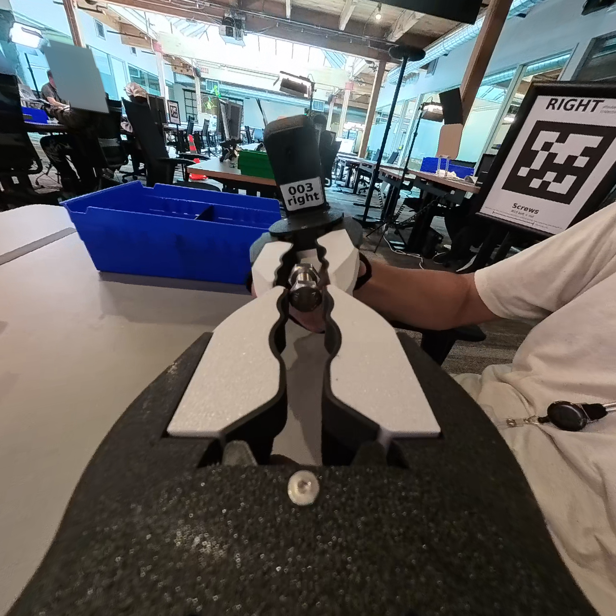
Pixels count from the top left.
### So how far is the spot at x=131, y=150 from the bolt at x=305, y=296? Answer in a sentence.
The bolt at x=305, y=296 lies at a distance from the spot at x=131, y=150 of about 468.3 centimeters.

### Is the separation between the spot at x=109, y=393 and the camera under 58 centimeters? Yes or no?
Yes.

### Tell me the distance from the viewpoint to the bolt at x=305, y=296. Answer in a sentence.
In this image, the depth of the bolt at x=305, y=296 is roughly 12.9 centimeters.

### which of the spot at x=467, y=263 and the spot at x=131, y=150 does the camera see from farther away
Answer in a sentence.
Ranking the spot at x=467, y=263 and the spot at x=131, y=150 by depth, the farther comes out as the spot at x=131, y=150.

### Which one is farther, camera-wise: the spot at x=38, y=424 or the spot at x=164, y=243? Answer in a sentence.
Checking the spot at x=38, y=424 against the spot at x=164, y=243, the farther from the camera turns out to be the spot at x=164, y=243.

